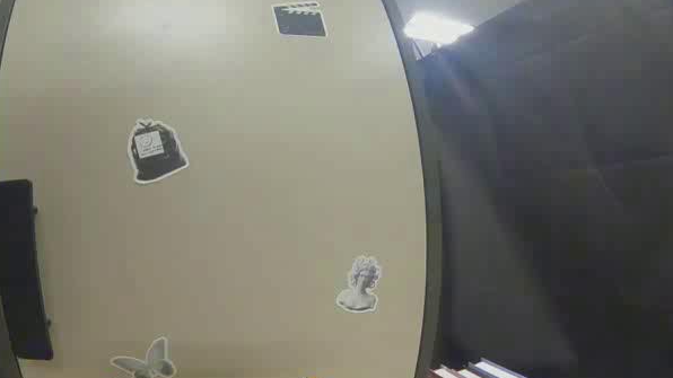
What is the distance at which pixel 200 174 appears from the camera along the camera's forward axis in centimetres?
25.1

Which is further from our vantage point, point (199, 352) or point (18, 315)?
point (199, 352)

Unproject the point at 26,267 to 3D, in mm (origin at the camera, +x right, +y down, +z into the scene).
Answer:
(-203, 58, 177)

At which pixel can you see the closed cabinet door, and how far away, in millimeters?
[219,214], 253 millimeters

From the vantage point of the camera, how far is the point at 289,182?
0.901 feet

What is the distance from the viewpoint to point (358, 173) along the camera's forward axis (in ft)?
0.970

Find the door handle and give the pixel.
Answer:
(20, 269)

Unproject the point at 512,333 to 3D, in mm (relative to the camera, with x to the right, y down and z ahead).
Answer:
(507, 404, 849)

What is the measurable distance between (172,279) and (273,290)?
76 mm

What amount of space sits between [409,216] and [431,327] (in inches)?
4.66

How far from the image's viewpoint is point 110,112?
0.231 metres

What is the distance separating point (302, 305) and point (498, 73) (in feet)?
3.092

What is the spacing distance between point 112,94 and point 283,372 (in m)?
0.286

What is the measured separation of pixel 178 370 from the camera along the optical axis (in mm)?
229

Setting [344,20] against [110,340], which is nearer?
[110,340]

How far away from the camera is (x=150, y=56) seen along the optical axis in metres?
0.247

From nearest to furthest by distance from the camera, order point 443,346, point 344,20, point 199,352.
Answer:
point 199,352
point 344,20
point 443,346

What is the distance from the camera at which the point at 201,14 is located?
0.266m

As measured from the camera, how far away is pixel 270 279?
0.262 metres
